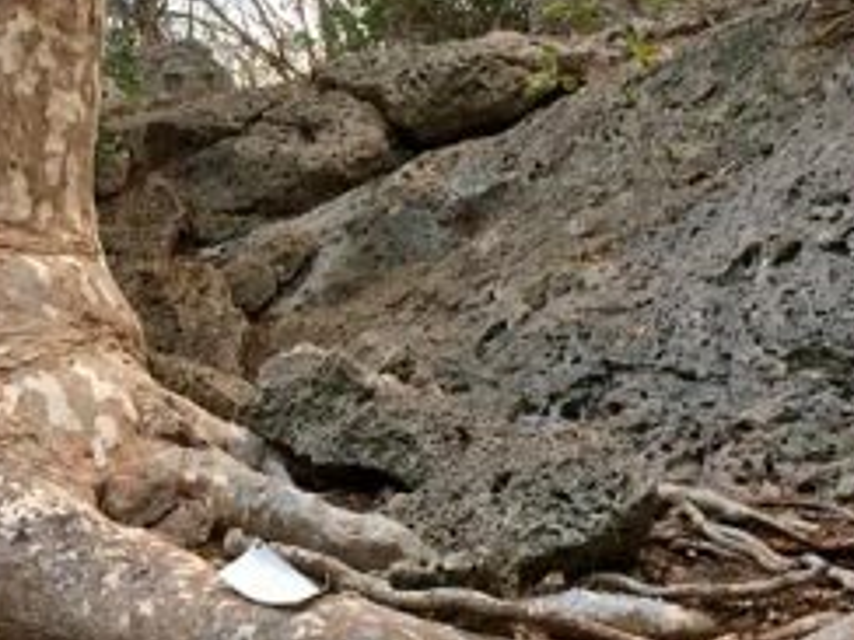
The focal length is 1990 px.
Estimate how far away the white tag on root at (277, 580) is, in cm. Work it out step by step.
Edge pixels: (242, 550), (309, 604)
True span ≈ 18.0 cm
Apparent span = √((309 - 242)² + (604 - 550)²) = 86 px
Distance from the camera = focal length × true span / apparent span = 1990 × 18.0 / 86 = 416.5 cm
